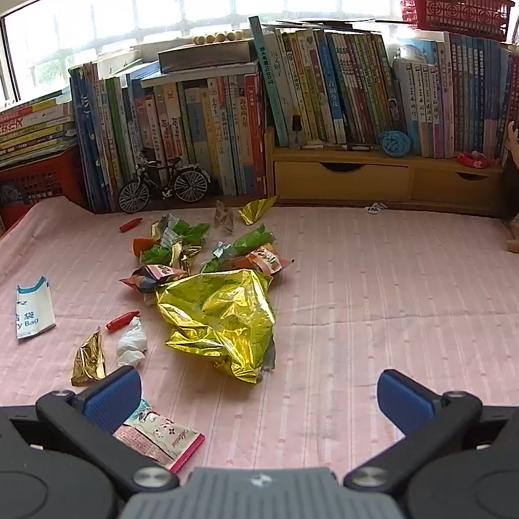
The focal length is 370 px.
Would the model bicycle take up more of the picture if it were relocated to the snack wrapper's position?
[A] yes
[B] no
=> [A] yes
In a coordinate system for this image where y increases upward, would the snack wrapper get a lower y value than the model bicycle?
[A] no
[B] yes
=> [B] yes
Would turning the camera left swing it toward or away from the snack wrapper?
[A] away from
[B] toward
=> [B] toward
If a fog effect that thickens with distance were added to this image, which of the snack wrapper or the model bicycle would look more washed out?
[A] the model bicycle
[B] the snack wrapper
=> [A] the model bicycle
